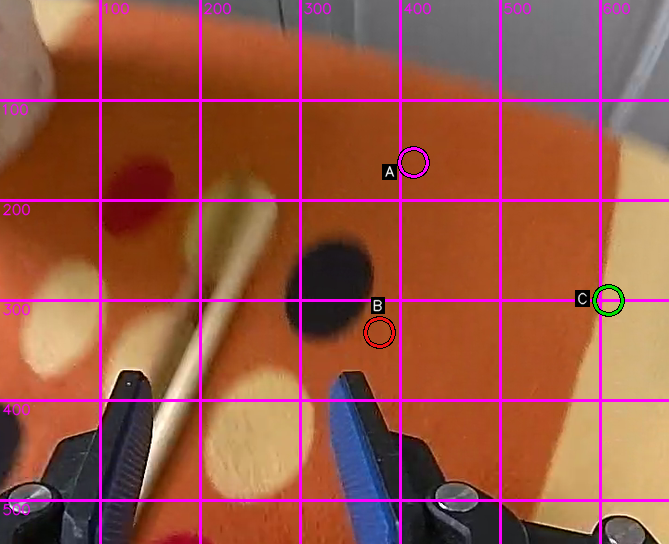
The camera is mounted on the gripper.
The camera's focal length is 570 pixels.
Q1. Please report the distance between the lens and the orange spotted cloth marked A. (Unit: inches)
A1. 8.2 in

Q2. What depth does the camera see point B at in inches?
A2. 7.2 in

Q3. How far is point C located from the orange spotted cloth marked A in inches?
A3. 3.4 in

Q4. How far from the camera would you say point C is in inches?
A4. 7.3 in

